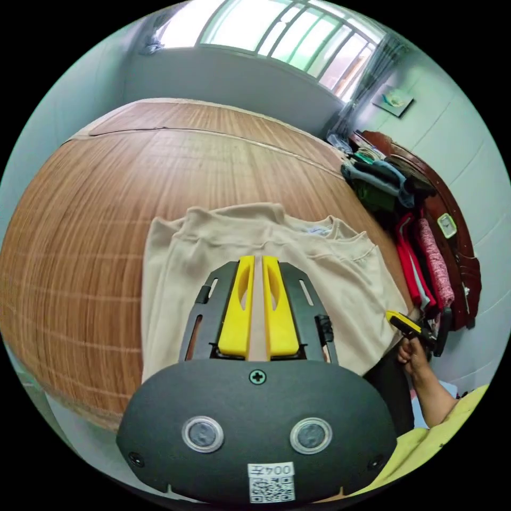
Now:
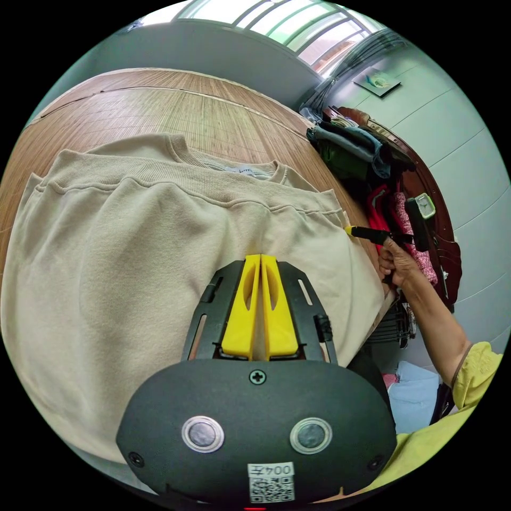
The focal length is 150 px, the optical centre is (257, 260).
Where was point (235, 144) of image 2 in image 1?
[303, 203]
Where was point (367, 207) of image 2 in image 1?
[395, 235]
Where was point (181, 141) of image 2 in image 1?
[280, 210]
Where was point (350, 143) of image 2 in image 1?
[379, 181]
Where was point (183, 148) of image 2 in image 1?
[282, 215]
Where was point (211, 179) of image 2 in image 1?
[304, 241]
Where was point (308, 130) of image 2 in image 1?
[342, 167]
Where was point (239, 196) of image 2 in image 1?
[320, 253]
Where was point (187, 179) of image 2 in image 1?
[294, 243]
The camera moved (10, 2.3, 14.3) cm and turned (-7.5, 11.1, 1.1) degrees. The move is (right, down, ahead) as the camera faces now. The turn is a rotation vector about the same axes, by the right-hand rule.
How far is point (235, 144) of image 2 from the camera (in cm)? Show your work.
Same point in image 1: (303, 203)
Lens distortion: too large to triangulate
Depth ≈ 26.8 cm
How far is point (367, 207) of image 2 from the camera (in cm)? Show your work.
Same point in image 1: (395, 235)
Lens distortion: too large to triangulate
Depth ≈ 67.6 cm
